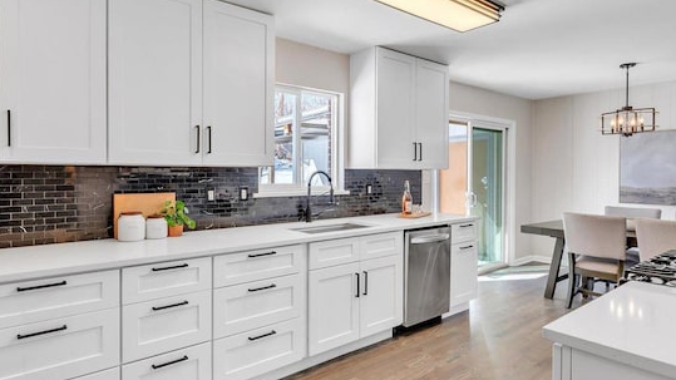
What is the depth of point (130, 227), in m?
2.432
